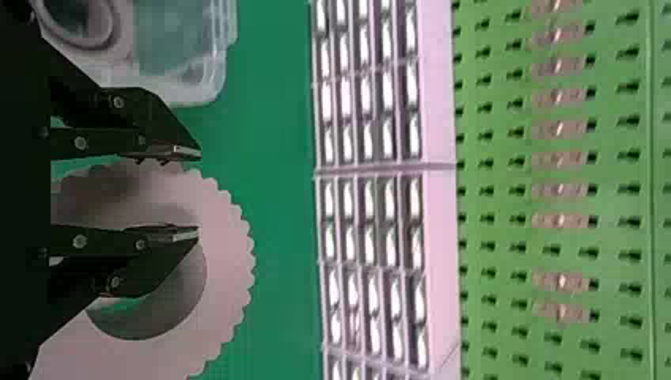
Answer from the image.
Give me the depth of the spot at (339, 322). Approximately 62.6 cm
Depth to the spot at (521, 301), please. Approximately 59.4 cm
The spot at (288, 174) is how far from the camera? Approximately 59.5 cm
